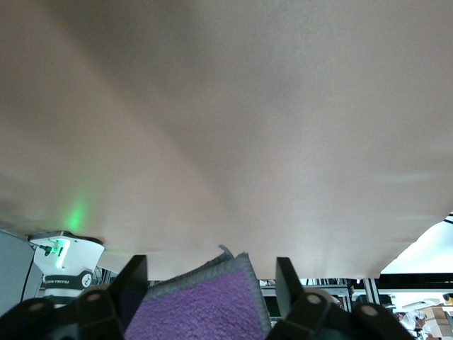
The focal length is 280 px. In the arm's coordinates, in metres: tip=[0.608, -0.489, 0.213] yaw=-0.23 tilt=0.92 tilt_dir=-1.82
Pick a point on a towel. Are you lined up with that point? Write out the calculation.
Towel: pixel (205, 305)
Going straight down, the gripper lands at: (220, 55)
Offset right in the image ≈ -0.001 m
Offset up in the image ≈ 0.019 m (measured parallel to the ground, though from here the point appears below the landing spot)
Image right, in the arm's axes = (cos(yaw), sin(yaw)) = (cos(-0.23), sin(-0.23)) = (0.974, -0.228)
Image up, in the arm's axes = (-sin(yaw), cos(yaw)) = (0.228, 0.974)
Move = offset right × image right + offset up × image up = -0.001 × (0.974, -0.228) + 0.019 × (0.228, 0.974) = (0.003, 0.019) m
New position = tip + move = (0.608, -0.489) + (0.003, 0.019) = (0.611, -0.470) m
Distance to move = √(0.003² + 0.019²) = 0.019 m
Lined up (within 0.02 m)? 0.019 < 0.02, so yes
